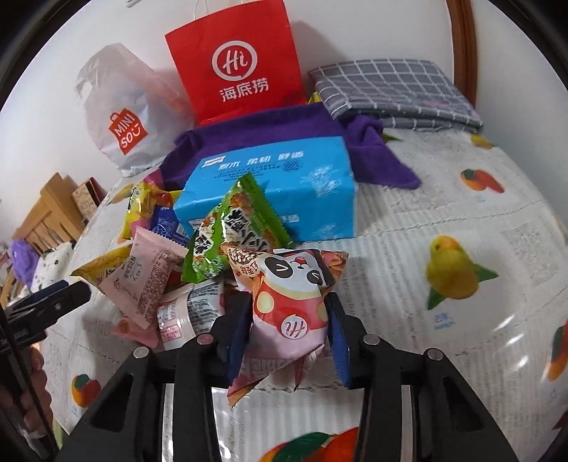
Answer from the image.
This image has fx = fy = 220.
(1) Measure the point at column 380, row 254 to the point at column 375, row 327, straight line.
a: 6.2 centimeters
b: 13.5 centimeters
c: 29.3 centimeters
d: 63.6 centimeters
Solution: a
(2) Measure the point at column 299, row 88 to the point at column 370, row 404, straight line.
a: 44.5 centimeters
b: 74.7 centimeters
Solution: a
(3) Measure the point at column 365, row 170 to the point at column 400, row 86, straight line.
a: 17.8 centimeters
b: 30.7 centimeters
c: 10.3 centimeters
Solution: b
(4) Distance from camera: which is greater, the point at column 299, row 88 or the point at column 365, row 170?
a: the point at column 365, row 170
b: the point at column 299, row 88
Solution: b
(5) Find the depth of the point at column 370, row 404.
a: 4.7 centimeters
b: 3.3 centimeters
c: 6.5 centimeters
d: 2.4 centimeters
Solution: a
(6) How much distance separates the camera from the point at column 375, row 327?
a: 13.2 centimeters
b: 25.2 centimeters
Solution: a
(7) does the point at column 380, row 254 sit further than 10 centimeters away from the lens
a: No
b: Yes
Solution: b
